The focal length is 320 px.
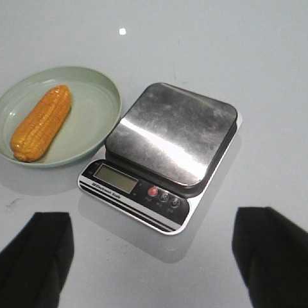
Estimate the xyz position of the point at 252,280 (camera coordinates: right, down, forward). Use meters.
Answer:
(0.029, 0.037, 0.095)

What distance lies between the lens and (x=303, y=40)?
0.56 metres

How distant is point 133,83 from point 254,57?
213mm

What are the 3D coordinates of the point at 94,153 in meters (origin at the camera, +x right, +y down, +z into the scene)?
(-0.083, -0.001, 0.435)

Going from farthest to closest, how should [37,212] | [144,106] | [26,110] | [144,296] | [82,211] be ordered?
[26,110]
[144,106]
[82,211]
[37,212]
[144,296]

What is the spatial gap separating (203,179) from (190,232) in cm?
6.2

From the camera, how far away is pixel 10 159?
40.4 cm

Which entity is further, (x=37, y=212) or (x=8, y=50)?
(x=8, y=50)

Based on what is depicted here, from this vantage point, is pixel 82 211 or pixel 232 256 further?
pixel 82 211

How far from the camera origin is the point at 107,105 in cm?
48.3

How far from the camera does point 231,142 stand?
0.41m

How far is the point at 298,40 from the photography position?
1.852 feet

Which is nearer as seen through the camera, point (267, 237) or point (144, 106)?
point (267, 237)

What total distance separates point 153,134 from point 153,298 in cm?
18.7

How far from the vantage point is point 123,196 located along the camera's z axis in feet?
1.21

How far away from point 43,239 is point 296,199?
1.148 ft

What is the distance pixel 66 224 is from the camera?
0.348ft

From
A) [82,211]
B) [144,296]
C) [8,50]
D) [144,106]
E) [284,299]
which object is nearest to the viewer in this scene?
[284,299]

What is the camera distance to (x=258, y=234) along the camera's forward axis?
0.313ft

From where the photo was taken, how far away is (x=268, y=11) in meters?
0.62

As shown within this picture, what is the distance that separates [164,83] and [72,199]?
0.21m

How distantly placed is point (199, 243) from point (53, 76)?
0.35 m

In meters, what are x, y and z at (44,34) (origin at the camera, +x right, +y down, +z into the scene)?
(-0.222, -0.243, 0.634)
